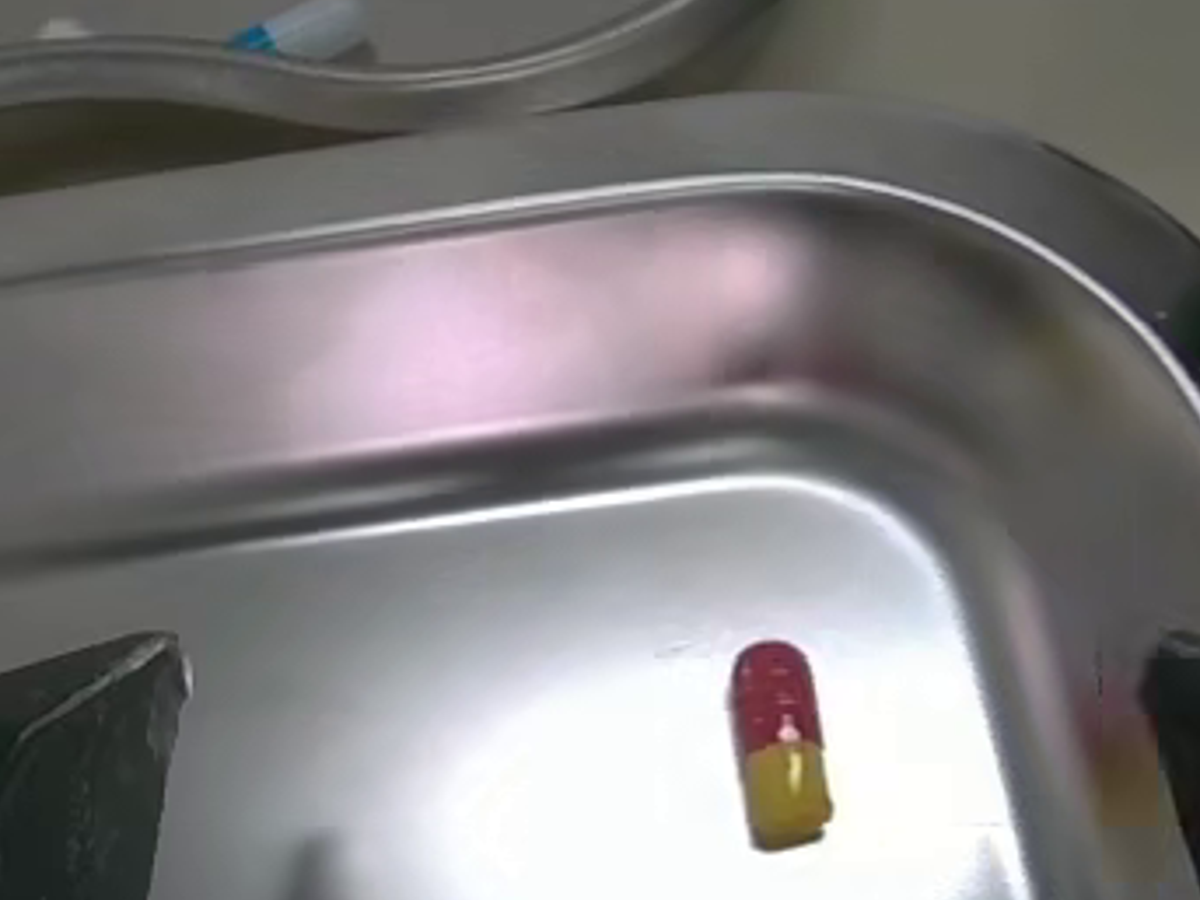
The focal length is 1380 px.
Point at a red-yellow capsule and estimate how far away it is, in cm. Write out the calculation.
Position in the image: (785, 740)
Opposite edges: (765, 642), (792, 846)
Size in pixels = sqrt((792 - 765)^2 + (846 - 642)^2) = 206 px
True size ≈ 1.9 cm
Distance = focal length * true size / size in pixels = 1380 * 1.9 / 206 = 12.7 cm
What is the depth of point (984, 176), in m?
0.13
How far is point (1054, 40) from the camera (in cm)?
16.1
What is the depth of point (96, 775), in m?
0.08
